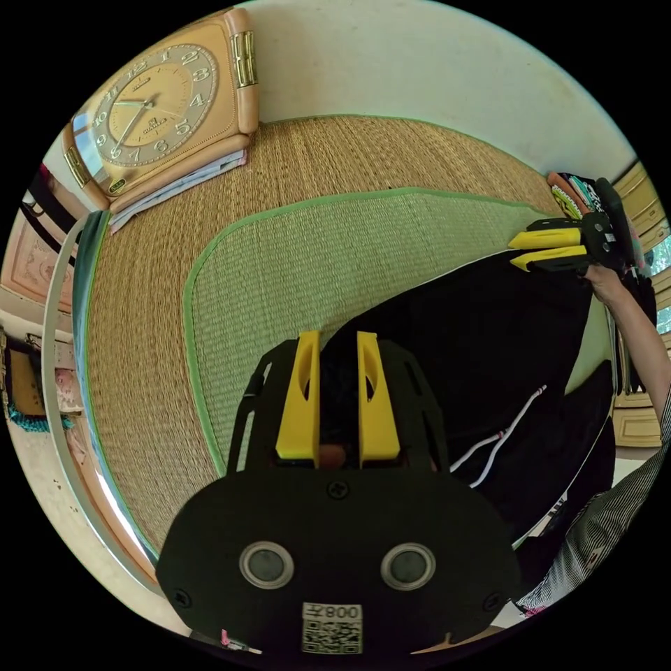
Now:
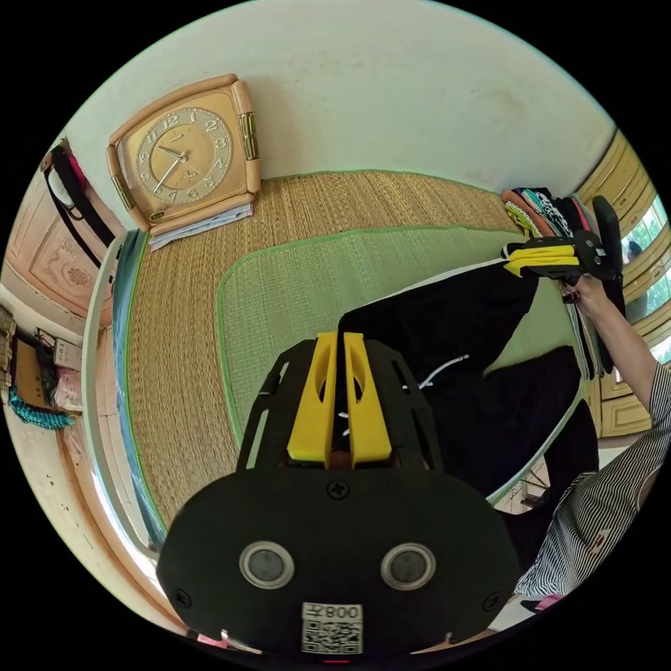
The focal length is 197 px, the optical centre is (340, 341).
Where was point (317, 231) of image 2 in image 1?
[351, 184]
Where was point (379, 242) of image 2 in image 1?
[446, 211]
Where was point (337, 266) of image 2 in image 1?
[390, 242]
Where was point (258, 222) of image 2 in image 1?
[254, 173]
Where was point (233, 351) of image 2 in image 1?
[217, 398]
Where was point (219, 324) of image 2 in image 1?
[191, 348]
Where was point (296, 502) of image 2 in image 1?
on the gripper
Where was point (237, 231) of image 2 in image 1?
[221, 188]
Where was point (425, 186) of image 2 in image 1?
[479, 149]
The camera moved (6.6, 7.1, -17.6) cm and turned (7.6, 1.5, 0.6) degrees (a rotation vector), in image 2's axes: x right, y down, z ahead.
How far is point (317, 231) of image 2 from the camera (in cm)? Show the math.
Same point in image 1: (351, 184)
Lens distortion: too large to triangulate
Depth ≈ 45.6 cm
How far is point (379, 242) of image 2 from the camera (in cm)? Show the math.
Same point in image 1: (446, 211)
Lens distortion: too large to triangulate
Depth ≈ 46.1 cm
